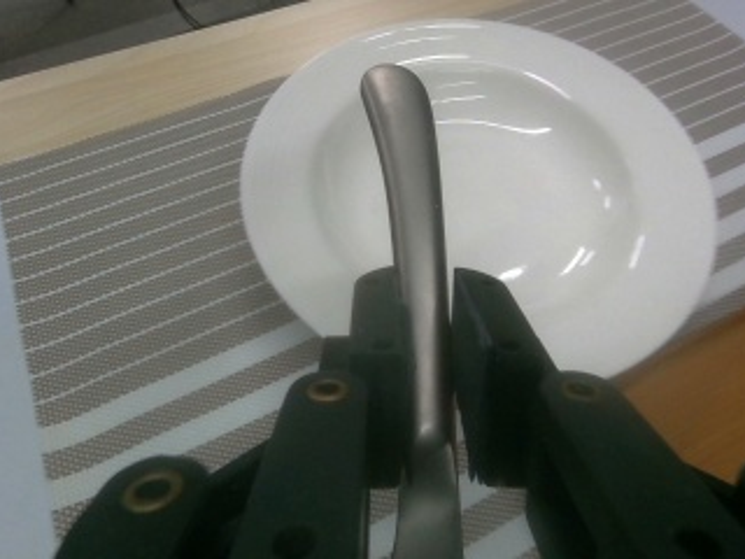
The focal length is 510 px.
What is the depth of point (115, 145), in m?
0.272
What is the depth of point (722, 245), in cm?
25.1
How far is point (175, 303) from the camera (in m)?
0.230
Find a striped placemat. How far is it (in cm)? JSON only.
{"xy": [168, 348], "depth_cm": 22.0}
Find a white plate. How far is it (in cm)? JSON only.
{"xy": [578, 199], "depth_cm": 25.2}
